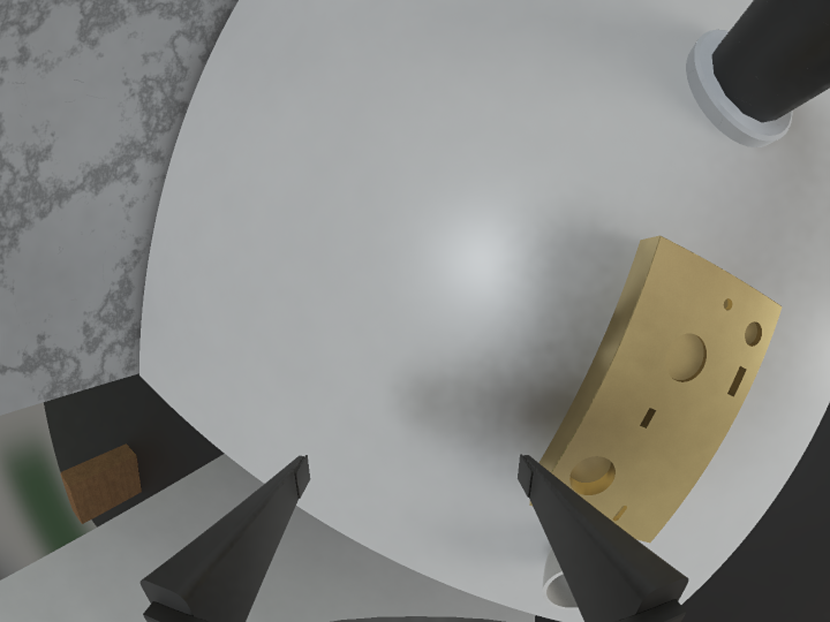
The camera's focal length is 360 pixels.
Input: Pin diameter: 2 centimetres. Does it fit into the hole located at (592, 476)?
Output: Yes
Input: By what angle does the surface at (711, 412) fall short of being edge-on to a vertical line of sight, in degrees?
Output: 90
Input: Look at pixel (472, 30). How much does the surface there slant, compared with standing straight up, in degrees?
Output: 90
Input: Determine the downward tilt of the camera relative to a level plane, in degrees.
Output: 71
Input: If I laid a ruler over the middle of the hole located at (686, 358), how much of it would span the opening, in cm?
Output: 3
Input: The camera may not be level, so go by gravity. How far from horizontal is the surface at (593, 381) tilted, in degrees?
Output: 90
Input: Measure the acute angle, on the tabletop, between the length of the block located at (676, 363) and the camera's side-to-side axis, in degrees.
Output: 70
